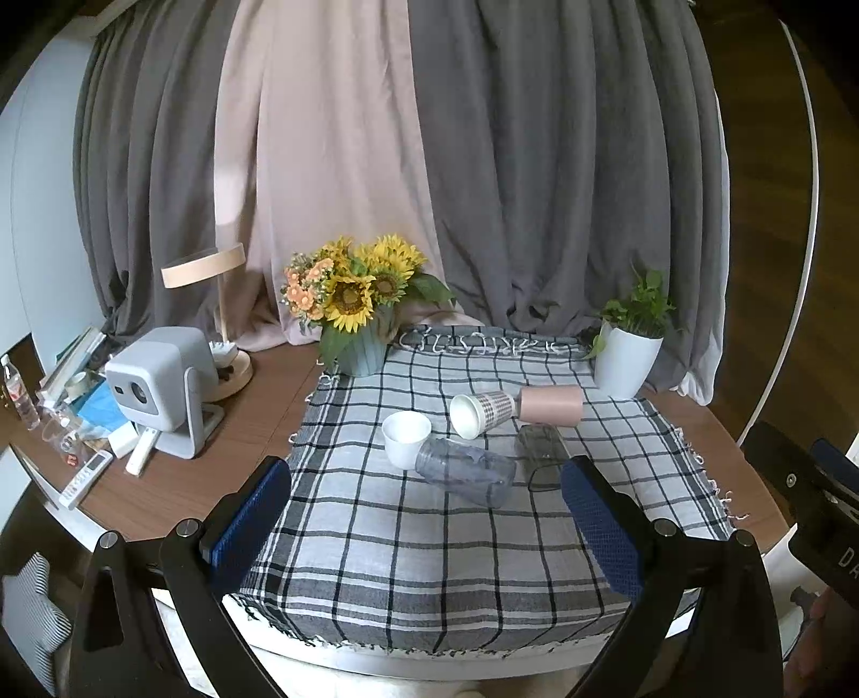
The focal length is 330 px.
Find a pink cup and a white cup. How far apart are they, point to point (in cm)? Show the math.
Pink cup: pixel (551, 406), depth ≈ 51.6 cm
White cup: pixel (405, 438), depth ≈ 46.4 cm
Gap in the image plane ≈ 24.0 cm
Depth gap = 51.6 − 46.4 = 5.2 cm
Total distance = √(gap in the image plane² + depth gap²) = √(24.0² + 5.2²) = 24.6 cm
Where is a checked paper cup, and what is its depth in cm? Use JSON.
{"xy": [480, 412], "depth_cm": 48.6}
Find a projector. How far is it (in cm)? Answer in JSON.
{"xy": [161, 387], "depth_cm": 35.4}
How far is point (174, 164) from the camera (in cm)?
51.2
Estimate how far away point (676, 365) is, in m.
0.595
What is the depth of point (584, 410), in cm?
58.0
